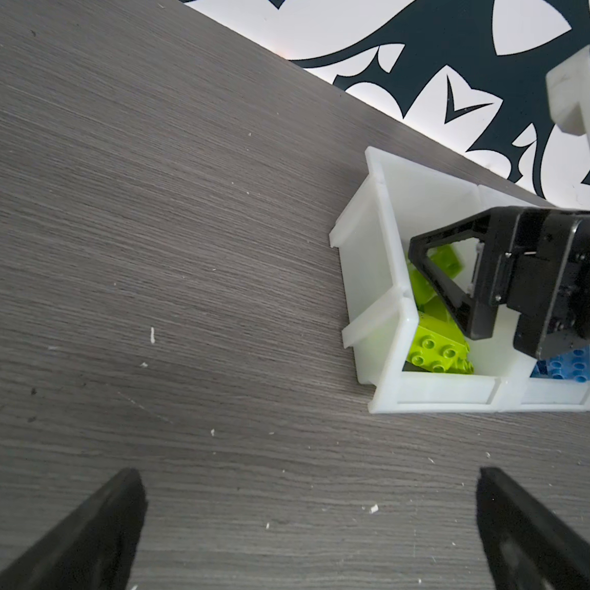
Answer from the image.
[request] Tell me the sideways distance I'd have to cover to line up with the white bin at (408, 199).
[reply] 93 mm to the right
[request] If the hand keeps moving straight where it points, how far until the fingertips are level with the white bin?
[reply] 242 mm
